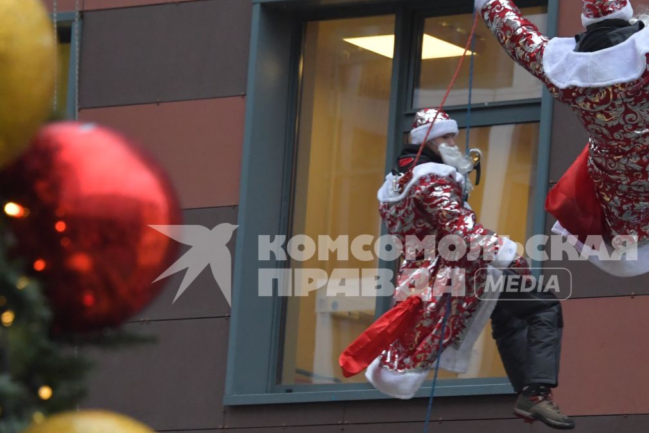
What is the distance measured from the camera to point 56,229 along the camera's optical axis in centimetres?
787

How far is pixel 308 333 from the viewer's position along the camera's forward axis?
22782 millimetres

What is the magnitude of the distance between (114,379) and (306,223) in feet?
4.72

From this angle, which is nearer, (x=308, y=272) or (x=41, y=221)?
(x=41, y=221)

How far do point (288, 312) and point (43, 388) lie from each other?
14804 mm

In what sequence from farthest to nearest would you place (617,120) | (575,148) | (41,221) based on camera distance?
(575,148)
(617,120)
(41,221)

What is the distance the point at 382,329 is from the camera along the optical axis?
18223mm

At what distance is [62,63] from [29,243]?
16.9 metres

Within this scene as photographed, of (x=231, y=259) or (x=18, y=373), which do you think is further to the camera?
(x=231, y=259)

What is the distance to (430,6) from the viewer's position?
74.0 feet

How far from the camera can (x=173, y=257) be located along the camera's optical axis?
333 inches

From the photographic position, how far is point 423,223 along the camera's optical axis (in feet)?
59.2

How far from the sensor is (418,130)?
1808cm

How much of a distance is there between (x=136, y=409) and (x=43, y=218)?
1487cm

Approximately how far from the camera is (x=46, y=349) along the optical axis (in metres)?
7.99

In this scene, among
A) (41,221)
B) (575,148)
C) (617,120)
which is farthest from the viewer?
(575,148)

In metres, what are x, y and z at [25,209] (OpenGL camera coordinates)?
(-0.60, 0.01, -7.90)

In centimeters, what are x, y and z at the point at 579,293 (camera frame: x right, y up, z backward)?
(132, -40, -2048)

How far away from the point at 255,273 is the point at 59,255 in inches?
579

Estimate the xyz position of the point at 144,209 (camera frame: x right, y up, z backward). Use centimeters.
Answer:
(-36, 1, -797)

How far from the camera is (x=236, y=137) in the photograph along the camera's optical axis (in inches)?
903

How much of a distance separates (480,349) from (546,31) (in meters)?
1.76

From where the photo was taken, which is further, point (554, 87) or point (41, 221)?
point (554, 87)
